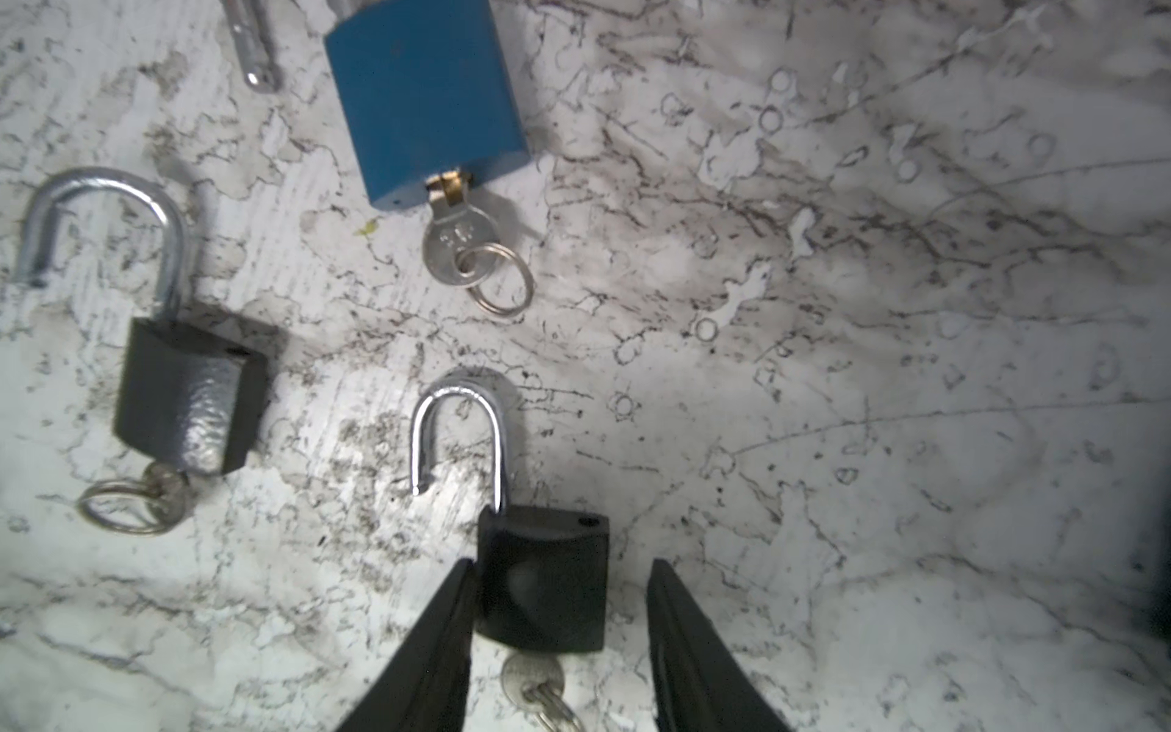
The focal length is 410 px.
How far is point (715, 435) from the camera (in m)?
0.102
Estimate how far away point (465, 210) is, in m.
0.092
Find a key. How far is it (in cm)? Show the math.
Position in the image: (543, 677)
Edge pixels: (515, 705), (563, 687)
Apparent size = √((563 - 515)² + (705 - 687)²) = 51 px
True size ≈ 1.3 cm
Distance from the camera = focal length · true size / apparent size = 410 · 1.3 / 51 = 10.5 cm
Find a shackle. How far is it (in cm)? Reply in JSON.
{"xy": [449, 387], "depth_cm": 10.0}
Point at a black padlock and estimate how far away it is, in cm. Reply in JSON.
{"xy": [543, 557], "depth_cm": 9.3}
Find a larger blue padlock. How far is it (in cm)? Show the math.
Position in the image: (416, 59)
Edge pixels: (346, 118), (507, 72)
Apparent size = √((507 - 346)² + (118 - 72)²) = 167 px
True size ≈ 3.6 cm
Distance from the camera = focal length · true size / apparent size = 410 · 3.6 / 167 = 8.8 cm
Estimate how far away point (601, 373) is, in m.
0.102
